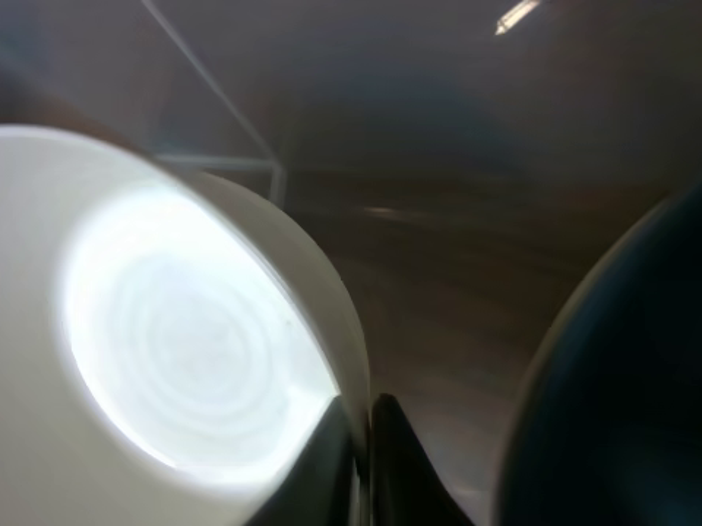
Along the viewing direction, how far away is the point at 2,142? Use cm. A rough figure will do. Approx. 12 centimeters.
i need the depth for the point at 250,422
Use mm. Approx. 132 millimeters.
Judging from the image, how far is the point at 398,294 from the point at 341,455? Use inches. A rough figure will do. Approx. 4 inches.
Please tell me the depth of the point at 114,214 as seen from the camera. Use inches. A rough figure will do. Approx. 5 inches.
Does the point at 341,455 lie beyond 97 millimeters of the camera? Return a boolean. False
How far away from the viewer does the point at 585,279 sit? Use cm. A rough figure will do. Approx. 15 centimeters.
